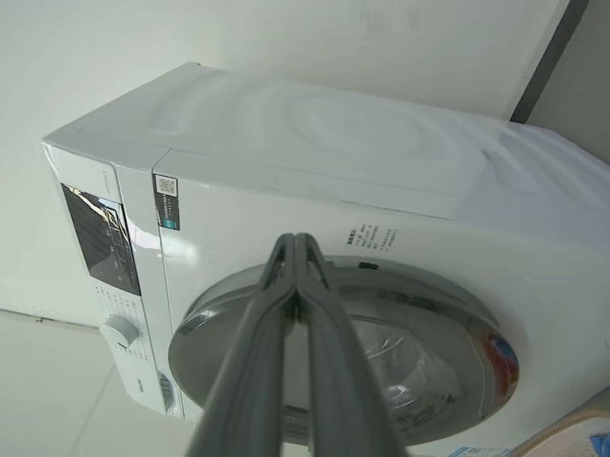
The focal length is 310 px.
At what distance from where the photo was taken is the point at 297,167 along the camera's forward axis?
0.368m

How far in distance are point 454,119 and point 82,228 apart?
725 mm

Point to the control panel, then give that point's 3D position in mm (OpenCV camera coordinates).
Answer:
(100, 235), at (-249, 8, 369)

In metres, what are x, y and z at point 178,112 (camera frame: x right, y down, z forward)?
(-0.188, -0.173, 0.454)

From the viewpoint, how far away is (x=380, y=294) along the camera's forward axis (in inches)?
12.91

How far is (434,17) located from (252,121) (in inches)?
21.85

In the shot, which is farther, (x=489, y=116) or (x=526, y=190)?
(x=489, y=116)

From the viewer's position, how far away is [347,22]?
0.733 m

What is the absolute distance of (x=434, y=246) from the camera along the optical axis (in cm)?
34.5

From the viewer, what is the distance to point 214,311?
358 millimetres

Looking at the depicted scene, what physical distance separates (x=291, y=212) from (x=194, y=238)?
11.8 cm

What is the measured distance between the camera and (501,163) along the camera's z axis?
0.509 meters

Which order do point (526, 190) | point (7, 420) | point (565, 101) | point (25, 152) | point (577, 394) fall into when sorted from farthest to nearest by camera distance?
point (7, 420), point (25, 152), point (565, 101), point (577, 394), point (526, 190)

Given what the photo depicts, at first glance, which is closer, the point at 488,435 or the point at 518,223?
the point at 518,223

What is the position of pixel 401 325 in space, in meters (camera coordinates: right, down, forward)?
(0.110, 0.112, 0.371)

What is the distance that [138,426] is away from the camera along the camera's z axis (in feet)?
4.110

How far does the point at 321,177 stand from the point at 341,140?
0.451 feet

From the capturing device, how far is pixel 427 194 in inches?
14.47
